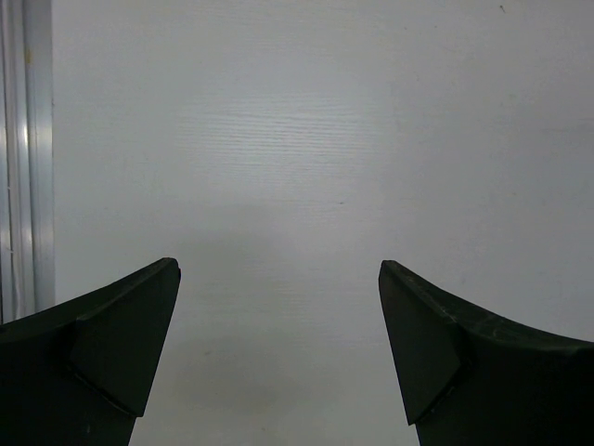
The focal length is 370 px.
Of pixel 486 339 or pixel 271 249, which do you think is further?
pixel 271 249

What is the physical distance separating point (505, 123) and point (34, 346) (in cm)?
49.6

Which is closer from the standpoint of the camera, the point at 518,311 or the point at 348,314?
the point at 348,314

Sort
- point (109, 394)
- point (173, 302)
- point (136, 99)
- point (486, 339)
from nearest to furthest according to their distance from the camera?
point (486, 339)
point (109, 394)
point (173, 302)
point (136, 99)

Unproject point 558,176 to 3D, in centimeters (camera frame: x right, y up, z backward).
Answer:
(32.8, 6.2, -44.0)

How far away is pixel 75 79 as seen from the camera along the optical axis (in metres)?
0.372

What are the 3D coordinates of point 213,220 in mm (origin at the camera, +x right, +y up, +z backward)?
(-81, 6, -390)

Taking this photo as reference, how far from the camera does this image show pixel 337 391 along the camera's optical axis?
407 mm

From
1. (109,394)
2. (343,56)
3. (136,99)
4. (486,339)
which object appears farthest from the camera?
(343,56)

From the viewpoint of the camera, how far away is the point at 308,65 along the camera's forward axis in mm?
401

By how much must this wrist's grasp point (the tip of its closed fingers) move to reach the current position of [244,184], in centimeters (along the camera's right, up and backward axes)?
(-4.4, 6.2, -24.4)

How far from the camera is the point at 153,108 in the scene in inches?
15.01

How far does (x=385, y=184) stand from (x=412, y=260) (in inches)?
3.64

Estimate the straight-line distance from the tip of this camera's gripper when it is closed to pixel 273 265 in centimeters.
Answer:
25.0

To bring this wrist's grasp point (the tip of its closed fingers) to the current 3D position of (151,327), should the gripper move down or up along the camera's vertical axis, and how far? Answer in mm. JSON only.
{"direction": "down", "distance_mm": 18}

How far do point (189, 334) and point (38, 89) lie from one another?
0.299m

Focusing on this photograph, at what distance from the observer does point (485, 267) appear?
1.406 ft

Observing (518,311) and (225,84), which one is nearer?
(225,84)

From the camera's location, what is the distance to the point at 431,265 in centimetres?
42.0

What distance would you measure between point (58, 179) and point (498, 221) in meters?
0.491

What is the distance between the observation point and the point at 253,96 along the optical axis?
39.4 centimetres

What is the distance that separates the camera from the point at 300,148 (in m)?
0.401

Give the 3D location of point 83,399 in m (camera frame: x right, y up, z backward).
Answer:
(-0.049, -0.041, -0.085)

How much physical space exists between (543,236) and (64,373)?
50.7 centimetres

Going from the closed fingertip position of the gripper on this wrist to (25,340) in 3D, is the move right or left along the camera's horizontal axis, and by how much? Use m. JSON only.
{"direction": "left", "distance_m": 0.045}

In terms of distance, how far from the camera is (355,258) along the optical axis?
40.9cm

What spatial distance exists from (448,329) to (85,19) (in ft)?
1.473
